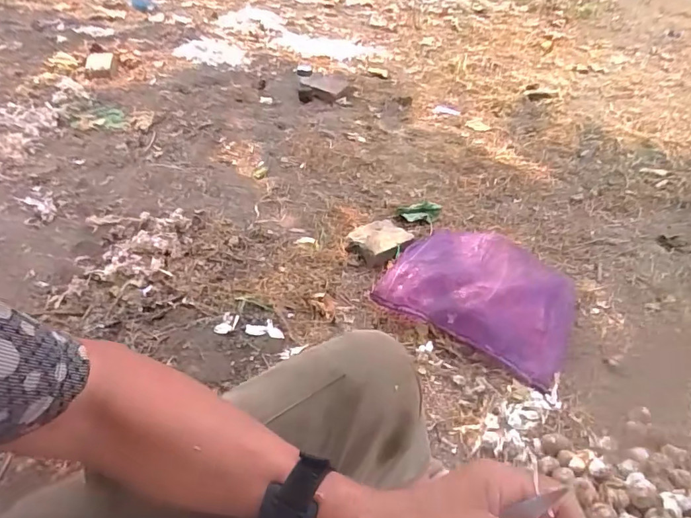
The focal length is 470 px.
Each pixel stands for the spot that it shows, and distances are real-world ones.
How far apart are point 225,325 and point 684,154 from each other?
1983mm

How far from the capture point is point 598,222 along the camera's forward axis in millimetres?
1527

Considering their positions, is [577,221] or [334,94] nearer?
[577,221]

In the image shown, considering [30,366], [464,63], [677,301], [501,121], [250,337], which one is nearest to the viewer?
[30,366]

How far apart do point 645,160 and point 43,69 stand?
262.2 centimetres

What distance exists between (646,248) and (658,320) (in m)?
0.319

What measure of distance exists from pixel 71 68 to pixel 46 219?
1.182 metres

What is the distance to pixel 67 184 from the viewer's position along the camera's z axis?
5.007 ft

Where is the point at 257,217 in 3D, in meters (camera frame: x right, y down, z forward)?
(-0.269, -0.127, 1.449)

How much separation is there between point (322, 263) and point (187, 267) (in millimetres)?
365

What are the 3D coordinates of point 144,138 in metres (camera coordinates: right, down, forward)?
(-0.742, -0.444, 1.774)

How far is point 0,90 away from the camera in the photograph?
203.9 centimetres

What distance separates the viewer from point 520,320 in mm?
1075

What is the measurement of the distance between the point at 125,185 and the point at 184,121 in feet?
1.448

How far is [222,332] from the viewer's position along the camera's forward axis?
43.56 inches

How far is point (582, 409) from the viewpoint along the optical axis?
3.219 feet

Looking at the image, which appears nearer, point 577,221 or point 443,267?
point 443,267

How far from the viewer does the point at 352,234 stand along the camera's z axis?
52.16 inches

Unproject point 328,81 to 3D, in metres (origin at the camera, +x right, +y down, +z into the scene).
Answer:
(-0.075, -0.791, 2.126)

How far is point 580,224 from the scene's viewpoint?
1.502 meters

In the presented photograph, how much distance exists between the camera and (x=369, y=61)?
257.0 cm

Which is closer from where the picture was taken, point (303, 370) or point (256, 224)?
point (303, 370)

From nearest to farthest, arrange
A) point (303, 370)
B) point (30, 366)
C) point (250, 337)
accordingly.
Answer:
point (30, 366) → point (303, 370) → point (250, 337)
